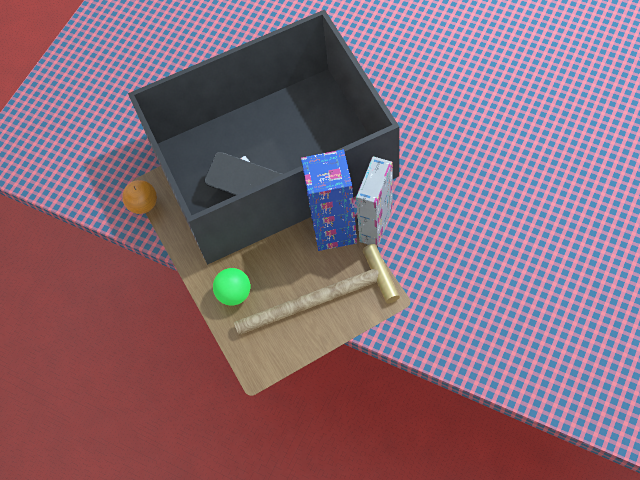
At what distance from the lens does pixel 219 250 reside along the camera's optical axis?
1663 millimetres

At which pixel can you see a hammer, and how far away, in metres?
(328,293), 1.616 metres

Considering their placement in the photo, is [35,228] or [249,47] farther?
[35,228]

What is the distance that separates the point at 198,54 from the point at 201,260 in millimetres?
479

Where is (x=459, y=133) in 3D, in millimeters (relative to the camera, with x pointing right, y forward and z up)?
(271, 1775, 207)

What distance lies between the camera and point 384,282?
5.301 ft

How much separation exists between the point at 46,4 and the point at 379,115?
1817 mm

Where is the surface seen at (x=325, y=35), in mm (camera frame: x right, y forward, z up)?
(11, 1763, 395)

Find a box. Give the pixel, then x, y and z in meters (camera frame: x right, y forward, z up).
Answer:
(375,201), at (0.093, 1.527, 0.064)

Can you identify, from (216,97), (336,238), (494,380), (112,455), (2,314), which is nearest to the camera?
(494,380)

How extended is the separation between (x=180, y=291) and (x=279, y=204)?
3.227 ft

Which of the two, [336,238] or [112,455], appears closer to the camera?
[336,238]

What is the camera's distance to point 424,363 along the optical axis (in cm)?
157.2

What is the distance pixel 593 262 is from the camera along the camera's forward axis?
1.632 metres

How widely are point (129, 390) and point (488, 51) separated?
1279 mm

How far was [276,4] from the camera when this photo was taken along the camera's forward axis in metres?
1.955

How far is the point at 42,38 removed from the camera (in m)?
2.978

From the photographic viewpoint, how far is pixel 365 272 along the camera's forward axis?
1.632 m

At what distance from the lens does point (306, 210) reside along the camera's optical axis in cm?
168.7
